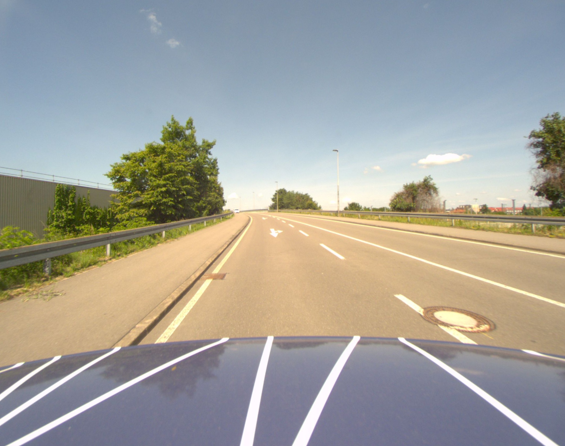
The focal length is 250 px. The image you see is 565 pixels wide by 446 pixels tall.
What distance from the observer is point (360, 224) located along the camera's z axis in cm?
1970

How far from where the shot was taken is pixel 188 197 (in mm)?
20437

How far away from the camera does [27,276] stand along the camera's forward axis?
4798 mm

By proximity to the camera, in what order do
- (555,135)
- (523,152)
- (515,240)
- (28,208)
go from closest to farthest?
(515,240) < (555,135) < (523,152) < (28,208)

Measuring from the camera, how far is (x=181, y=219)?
19.1 metres

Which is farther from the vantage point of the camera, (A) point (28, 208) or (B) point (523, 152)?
(A) point (28, 208)

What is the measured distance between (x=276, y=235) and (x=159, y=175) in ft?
33.8

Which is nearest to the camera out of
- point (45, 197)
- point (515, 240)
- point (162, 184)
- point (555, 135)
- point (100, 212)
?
point (515, 240)

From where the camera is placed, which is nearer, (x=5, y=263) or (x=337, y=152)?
(x=5, y=263)

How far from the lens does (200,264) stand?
7227 mm

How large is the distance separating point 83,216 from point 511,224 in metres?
38.2

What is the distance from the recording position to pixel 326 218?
1197 inches

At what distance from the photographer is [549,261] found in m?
7.02

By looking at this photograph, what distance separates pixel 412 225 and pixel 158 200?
1673 centimetres

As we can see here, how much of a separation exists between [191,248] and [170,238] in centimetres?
245

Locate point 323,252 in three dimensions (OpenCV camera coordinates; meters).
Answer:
(1.43, 1.02, 9.23)

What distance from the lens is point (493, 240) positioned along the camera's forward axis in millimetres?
10197

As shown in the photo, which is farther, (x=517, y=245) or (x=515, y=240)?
(x=515, y=240)

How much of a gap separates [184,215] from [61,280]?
14.2m

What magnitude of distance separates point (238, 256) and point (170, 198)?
10.8 m

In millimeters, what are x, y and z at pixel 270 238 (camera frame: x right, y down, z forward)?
(-715, 809, 13632)

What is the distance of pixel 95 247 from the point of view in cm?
633

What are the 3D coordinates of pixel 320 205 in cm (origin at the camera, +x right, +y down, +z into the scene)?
(751, -353, 5174)
